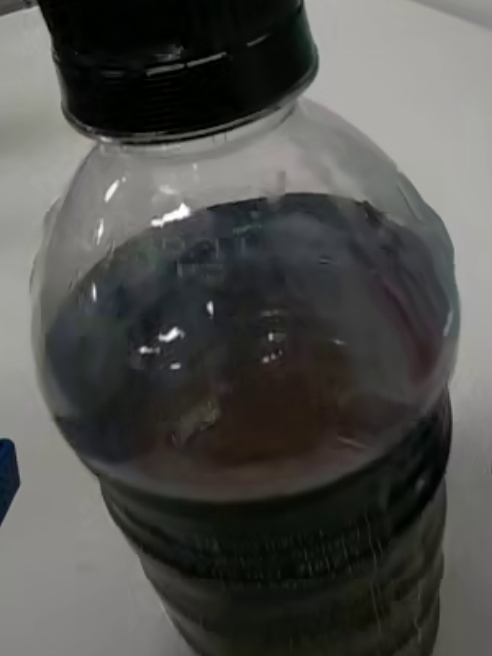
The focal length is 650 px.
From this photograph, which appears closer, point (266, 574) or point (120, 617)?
point (266, 574)

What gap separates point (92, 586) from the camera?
20.8 centimetres

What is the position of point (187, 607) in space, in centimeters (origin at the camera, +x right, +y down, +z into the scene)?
(-1.1, 5.1, 12.3)

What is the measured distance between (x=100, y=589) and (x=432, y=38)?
1.378 ft

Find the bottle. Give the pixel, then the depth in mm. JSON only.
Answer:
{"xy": [253, 394], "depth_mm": 85}

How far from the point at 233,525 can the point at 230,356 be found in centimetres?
2.5

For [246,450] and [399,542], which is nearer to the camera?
[246,450]

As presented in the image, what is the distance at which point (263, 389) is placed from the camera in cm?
8.5

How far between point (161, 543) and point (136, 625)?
10.9cm

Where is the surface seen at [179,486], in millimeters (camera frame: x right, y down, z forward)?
(-9, 21, 90)

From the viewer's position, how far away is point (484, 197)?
0.31 meters

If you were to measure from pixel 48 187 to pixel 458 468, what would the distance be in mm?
285

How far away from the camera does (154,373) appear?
0.09 meters

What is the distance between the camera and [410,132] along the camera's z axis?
0.37 m

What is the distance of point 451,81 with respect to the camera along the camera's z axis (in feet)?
1.32

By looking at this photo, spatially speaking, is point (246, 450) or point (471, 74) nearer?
point (246, 450)

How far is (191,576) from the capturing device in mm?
109

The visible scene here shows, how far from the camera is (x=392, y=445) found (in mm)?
92
